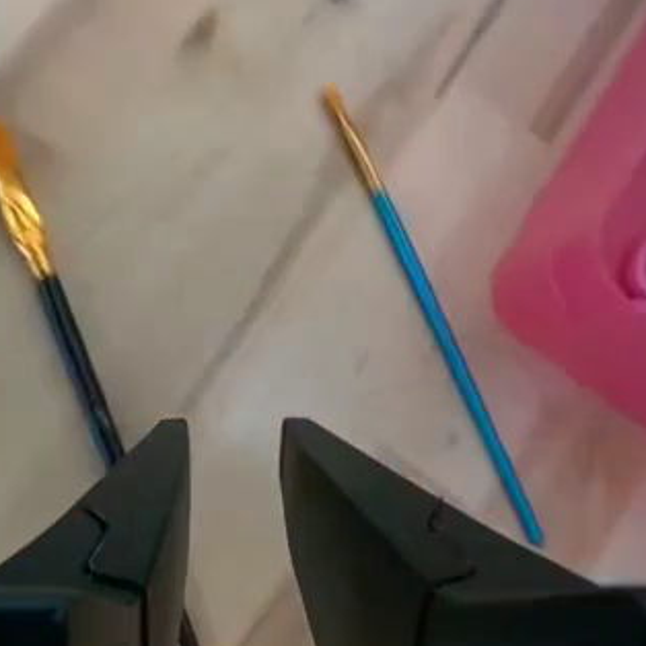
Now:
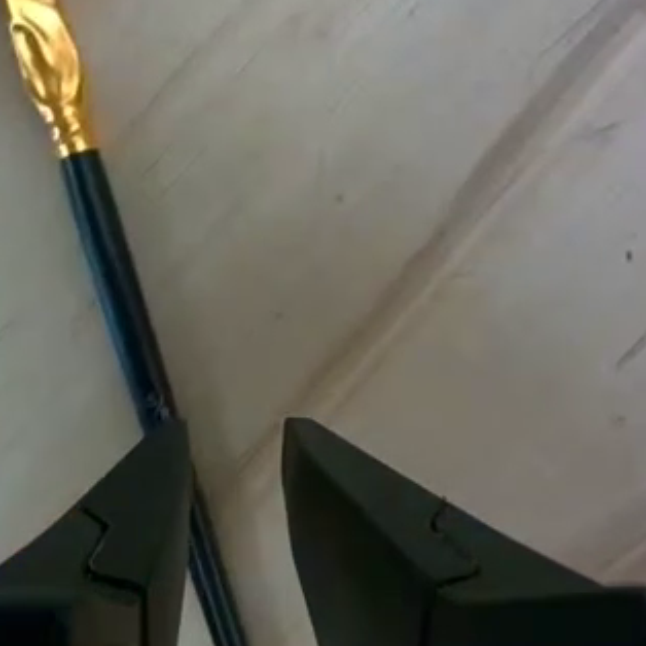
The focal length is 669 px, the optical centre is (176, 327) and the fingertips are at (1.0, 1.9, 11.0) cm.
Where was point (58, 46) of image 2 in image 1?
[30, 214]
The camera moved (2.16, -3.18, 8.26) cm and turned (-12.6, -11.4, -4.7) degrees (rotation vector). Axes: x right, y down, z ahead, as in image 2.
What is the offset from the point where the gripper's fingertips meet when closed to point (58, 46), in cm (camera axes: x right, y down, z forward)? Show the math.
Match in image 1: (30, 214)
Lens distortion: small
With the camera's turn undone = (30, 214) rotated by (12.6, 11.4, 4.7) degrees = (177, 52)
Disparity in x = 177 − 58 = 119 px
Pixels from centre = 177 − 176 = 1 px
Depth = (focal length × move right − pixels from centre × move ahead) / disparity = (669 × 2.16 − 1 × 8.26) / 119 = (1445.04 − 8.26) / 119 = 1436.78 / 119 = 12.1 cm
Right of the camera = (x − centre x) × depth / focal length = (58 − 176) × 12.1 / 669 = -2.1 cm
Down from the camera = (y − centre y) × depth / focal length = (46 − 327) × 12.1 / 669 = -5.1 cm
From the fingertips = (right, down, depth) − fingertips = (-2.1, -5.1, 12.1) − (1.0, 1.9, 11.0) = (-3.1, -7.0, 1.1) cm
Would the fingertips close on that exact spot? no
